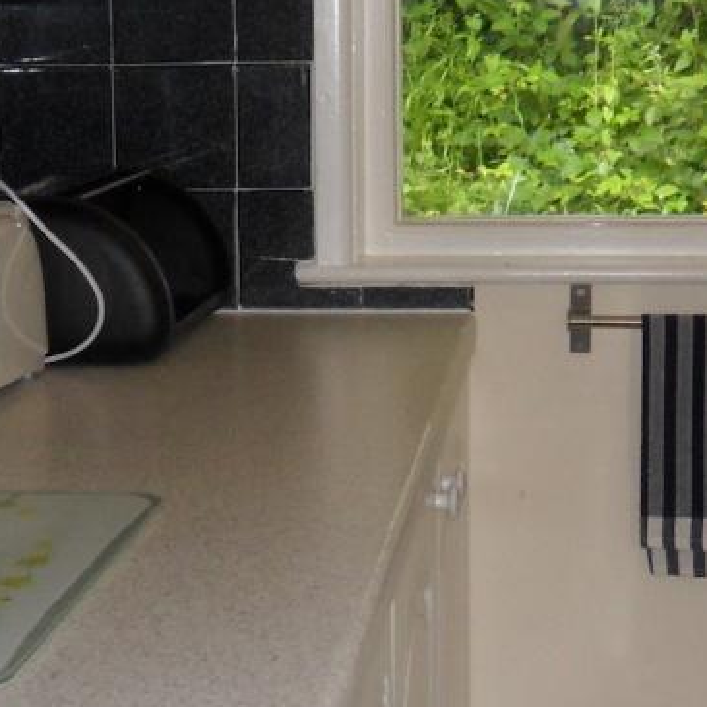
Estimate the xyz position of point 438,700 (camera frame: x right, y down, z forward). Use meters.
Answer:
(0.09, 0.39, 2.30)

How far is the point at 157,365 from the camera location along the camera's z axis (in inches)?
94.4

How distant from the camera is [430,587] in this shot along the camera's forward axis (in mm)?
2168

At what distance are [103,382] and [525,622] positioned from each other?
0.81 meters

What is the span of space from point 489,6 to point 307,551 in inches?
51.9

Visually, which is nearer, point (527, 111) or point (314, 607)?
point (314, 607)

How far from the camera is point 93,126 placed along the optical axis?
9.13 ft

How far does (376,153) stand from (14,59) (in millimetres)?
516

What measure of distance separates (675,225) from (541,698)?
672 mm

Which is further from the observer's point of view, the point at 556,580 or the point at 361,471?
the point at 556,580

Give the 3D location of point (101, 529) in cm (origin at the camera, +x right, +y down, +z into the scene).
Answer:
(-21, 14, 167)

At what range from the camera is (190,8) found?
8.98 ft

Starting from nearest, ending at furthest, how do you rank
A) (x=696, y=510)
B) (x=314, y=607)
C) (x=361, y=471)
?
1. (x=314, y=607)
2. (x=361, y=471)
3. (x=696, y=510)

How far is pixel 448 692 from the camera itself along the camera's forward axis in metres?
2.45

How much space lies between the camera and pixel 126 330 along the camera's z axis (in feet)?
7.73

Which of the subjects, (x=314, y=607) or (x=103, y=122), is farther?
(x=103, y=122)

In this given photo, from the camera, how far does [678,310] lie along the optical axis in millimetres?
2739

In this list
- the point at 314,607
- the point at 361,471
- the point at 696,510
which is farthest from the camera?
the point at 696,510

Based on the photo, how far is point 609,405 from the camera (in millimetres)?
2765

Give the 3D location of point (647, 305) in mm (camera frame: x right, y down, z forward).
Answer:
(390, -65, 2737)

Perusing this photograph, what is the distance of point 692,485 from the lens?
2.71m

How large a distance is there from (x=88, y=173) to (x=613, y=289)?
72 centimetres

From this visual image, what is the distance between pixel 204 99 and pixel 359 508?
115cm
